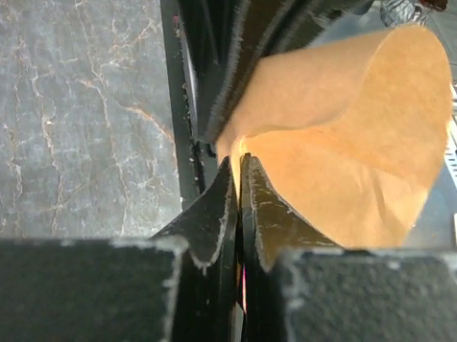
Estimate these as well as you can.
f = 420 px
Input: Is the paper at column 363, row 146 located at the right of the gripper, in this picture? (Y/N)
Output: Y
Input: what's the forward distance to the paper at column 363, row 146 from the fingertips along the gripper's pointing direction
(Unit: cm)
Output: 0.6cm
